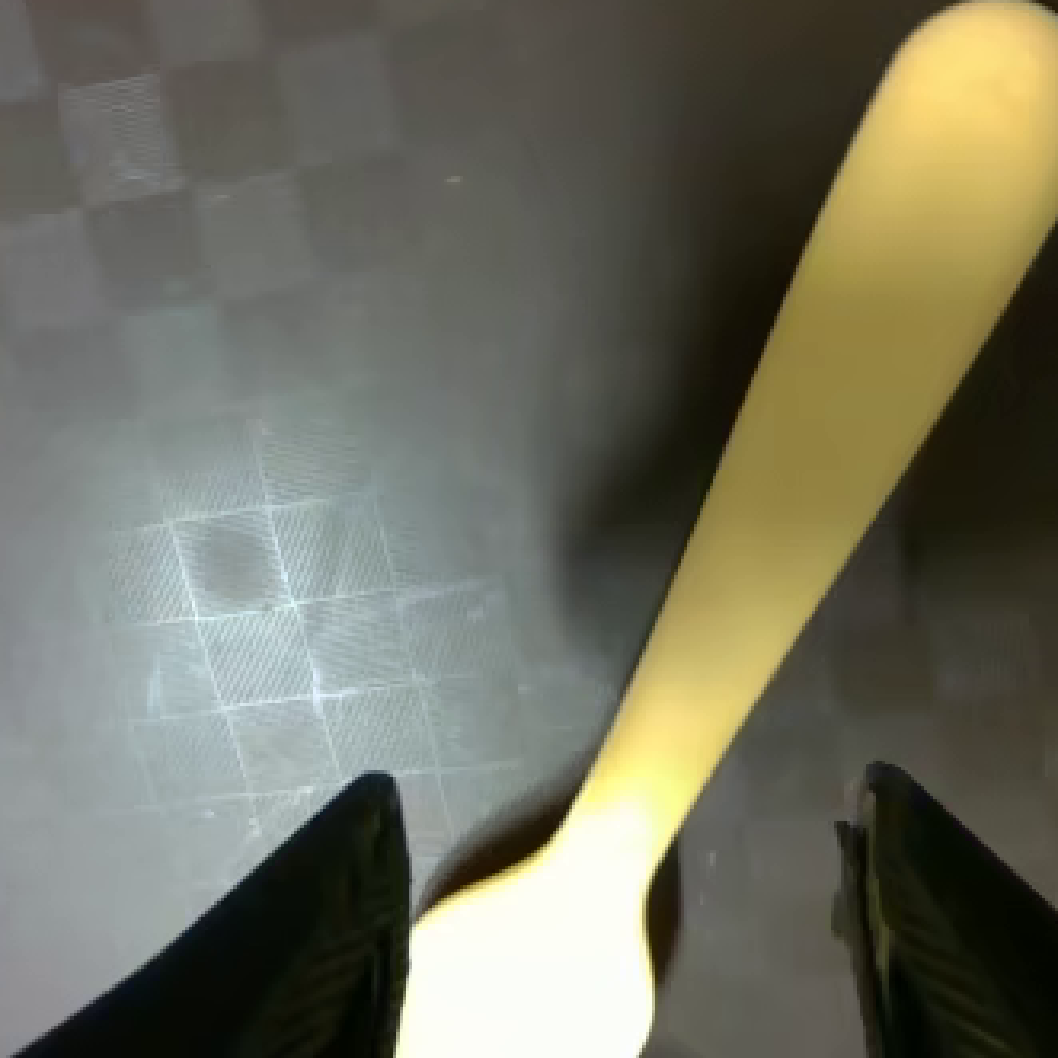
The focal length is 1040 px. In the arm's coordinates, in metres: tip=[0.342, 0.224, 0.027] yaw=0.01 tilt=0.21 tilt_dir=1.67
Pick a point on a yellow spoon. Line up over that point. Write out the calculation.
Yellow spoon: pixel (532, 982)
Going straight down, the gripper lands at: (616, 700)
Error right in the picture ≈ -0.010 m
Error up in the picture ≈ -0.041 m
Picture right, in the arm's axes = (cos(yaw), sin(yaw)) = (cos(0.01), sin(0.01)) = (1.000, 0.010)
Picture up, in the arm's axes = (-sin(yaw), cos(yaw)) = (-0.010, 1.000)
Move = error right × picture right + error up × picture up = -0.010 × (1.000, 0.010) + (-0.041) × (-0.010, 1.000) = (-0.010, -0.041) m
Target = tip + move = (0.342, 0.224) + (-0.010, -0.041) = (0.332, 0.183) m
Length of the move = √((-0.010)² + (-0.041)²) = 0.042 m
Lined up to begin with (within 0.02 m)? 0.042 ≥ 0.02, so no
